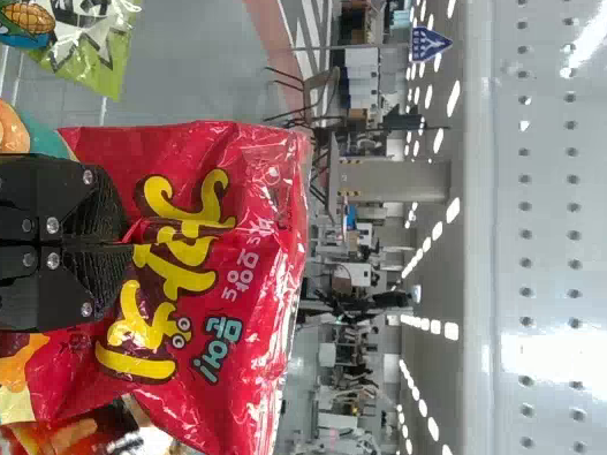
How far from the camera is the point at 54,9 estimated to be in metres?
0.266

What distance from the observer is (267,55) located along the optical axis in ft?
13.738

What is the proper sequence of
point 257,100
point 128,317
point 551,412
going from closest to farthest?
point 128,317 → point 551,412 → point 257,100

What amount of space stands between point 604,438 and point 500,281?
3.69 inches

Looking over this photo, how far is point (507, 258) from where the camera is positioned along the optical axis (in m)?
0.259

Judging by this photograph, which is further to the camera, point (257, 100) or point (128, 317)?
point (257, 100)

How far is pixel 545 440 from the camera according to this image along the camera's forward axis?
0.790ft

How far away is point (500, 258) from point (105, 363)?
211 mm

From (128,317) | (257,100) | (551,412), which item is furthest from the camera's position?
(257,100)

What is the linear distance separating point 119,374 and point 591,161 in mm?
266

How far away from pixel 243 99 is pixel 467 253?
11.934ft

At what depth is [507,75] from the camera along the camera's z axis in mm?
276

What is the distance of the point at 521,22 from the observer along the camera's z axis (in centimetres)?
27.9

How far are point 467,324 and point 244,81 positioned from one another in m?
3.683

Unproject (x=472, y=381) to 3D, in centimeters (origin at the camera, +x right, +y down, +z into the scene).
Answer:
(9.3, 8.5, 25.0)

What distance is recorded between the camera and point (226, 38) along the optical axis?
130.57 inches

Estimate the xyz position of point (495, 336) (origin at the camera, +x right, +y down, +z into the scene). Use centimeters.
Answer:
(10.6, 6.1, 25.3)

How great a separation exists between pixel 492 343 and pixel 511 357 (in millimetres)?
12

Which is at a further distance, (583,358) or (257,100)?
(257,100)

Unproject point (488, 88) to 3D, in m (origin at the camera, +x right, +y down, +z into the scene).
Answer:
(0.110, -0.083, 0.277)

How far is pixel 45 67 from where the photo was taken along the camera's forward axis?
28.3 centimetres

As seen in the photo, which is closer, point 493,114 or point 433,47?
point 493,114

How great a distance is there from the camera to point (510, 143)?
0.885 ft
